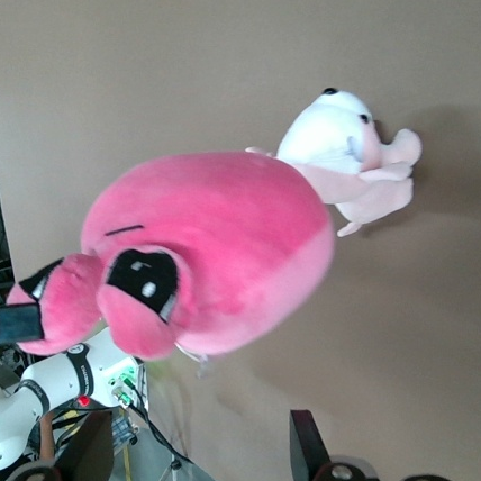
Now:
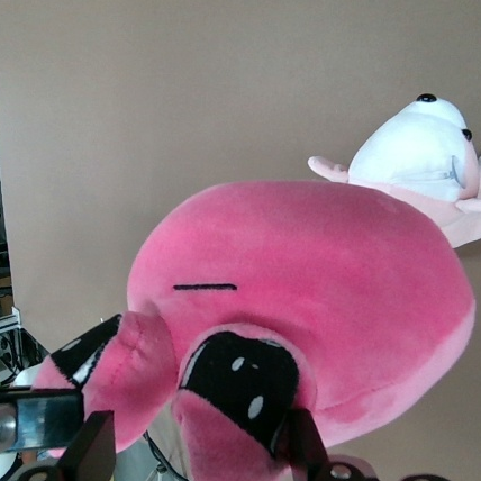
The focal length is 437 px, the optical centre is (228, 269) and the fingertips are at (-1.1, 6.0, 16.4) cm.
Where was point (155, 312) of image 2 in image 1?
[94, 254]
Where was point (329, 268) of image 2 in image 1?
[207, 206]
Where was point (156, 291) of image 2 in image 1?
[95, 240]
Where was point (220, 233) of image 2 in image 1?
[134, 192]
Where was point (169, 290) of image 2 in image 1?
[102, 237]
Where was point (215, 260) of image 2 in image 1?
[129, 210]
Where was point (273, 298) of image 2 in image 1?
[167, 229]
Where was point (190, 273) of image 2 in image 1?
[114, 222]
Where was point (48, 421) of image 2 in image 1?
[19, 322]
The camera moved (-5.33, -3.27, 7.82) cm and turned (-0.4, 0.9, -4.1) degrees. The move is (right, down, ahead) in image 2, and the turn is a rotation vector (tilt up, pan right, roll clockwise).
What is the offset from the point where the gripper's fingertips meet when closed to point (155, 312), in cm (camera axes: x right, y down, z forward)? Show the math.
In image 1: (94, 254)
Lens distortion: small
With the camera's turn undone = (94, 254) rotated by (0.4, -0.9, 4.1) degrees = (88, 241)
Shift in y = 241 − 312 = -71 px
Pixels from centre = 241 − 269 = -28 px
Depth = (focal length × move down − pixels from centre × move ahead) / shift = (437 × (-3.27) − (-28) × 7.82) / (-71) = (-1428.99 − (-218.96)) / (-71) = -1210.03 / (-71) = 17.0 cm
Right of the camera = (x − centre x) × depth / focal length = (155 − 228) × 17.0 / 437 = -2.8 cm
Down from the camera = (y − centre y) × depth / focal length = (312 − 269) × 17.0 / 437 = 1.7 cm
From the fingertips = (right, down, depth) − fingertips = (-2.8, 1.7, 17.0) − (-1.1, 6.0, 16.4) = (-1.7, -4.3, 0.6) cm
Between the fingers? no
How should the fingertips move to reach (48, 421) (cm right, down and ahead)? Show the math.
In image 1: (19, 322)
Lens distortion: small
With the camera's turn undone = (19, 322) rotated by (0.4, -0.9, 4.1) degrees = (7, 304)
Shift in y = 304 − 421 = -117 px
Pixels from centre = 304 − 269 = 35 px
Depth = (focal length × move down − pixels from centre × move ahead) / shift = (437 × (-3.27) − 35 × 7.82) / (-117) = (-1428.99 − 273.7) / (-117) = -1702.69 / (-117) = 14.6 cm
Right of the camera = (x − centre x) × depth / focal length = (48 − 228) × 14.6 / 437 = -6.0 cm
Down from the camera = (y − centre y) × depth / focal length = (421 − 269) × 14.6 / 437 = 5.1 cm
From the fingertips = (right, down, depth) − fingertips = (-6.0, 5.1, 14.6) − (-1.1, 6.0, 16.4) = (-4.9, -0.9, -1.8) cm
Between the fingers? maybe
